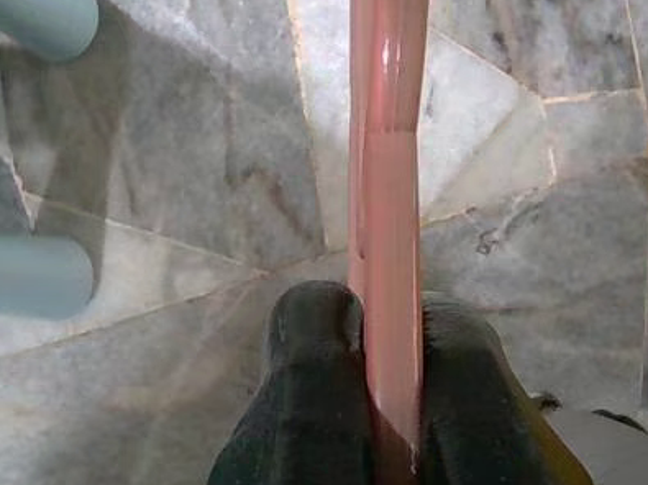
The point at (484, 218) — depth? Reply in plain English.

Looks like 65.7 centimetres.

What is the depth value of the point at (437, 279)? Reply in plain English.

Roughly 66.0 centimetres from the viewpoint.

Give me the depth of the point at (606, 148). Reply in plain English.

I'd say 64.7 centimetres.

For this image, determine the depth of the point at (560, 20). Reply in plain English.

I'd estimate 65.8 centimetres.

Compute the norm of the vector from the point at (484, 218) to the point at (243, 302). Reply in plain English.

~26.0 centimetres

What's the depth of the point at (66, 308) in this frame? Reply in plain English.

Roughly 68.5 centimetres.

At what distance from the camera does the point at (243, 302) appear? Reply in plain English.

Maybe 68.5 centimetres.

Tell me the distance between the camera and the point at (184, 326). Reply in plain English.

I'd say 69.3 centimetres.

